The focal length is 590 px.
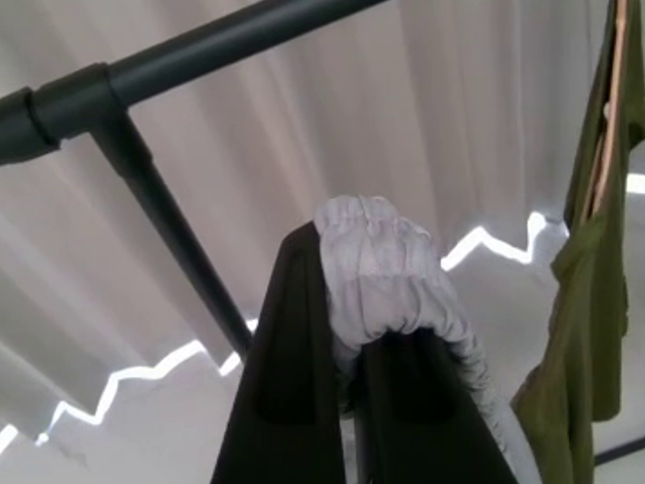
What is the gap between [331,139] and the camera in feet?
3.94

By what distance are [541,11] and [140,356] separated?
1.18 metres

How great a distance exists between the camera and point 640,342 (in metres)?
1.30

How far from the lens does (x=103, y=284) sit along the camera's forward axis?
1.27 meters

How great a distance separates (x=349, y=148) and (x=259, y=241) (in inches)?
11.60

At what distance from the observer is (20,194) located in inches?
41.50

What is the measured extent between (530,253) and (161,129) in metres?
0.95

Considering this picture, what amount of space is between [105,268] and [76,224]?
134 mm

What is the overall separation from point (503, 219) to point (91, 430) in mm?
1177

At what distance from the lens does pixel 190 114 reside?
42.11 inches

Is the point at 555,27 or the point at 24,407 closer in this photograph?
the point at 555,27

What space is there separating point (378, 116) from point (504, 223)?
0.50 m

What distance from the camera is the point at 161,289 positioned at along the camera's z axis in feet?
4.39

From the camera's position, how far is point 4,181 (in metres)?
1.02

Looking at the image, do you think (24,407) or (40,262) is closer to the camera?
(40,262)

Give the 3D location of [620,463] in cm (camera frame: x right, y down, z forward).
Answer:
(57.1, 42.6, 116.0)

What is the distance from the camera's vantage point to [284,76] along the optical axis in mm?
1073

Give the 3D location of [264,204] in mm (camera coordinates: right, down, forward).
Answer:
(-125, -80, 1268)

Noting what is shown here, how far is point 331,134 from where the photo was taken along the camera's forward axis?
119.6 centimetres

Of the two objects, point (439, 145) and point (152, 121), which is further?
point (439, 145)

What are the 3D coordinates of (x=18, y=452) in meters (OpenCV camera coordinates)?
(-0.798, 0.554, 1.478)
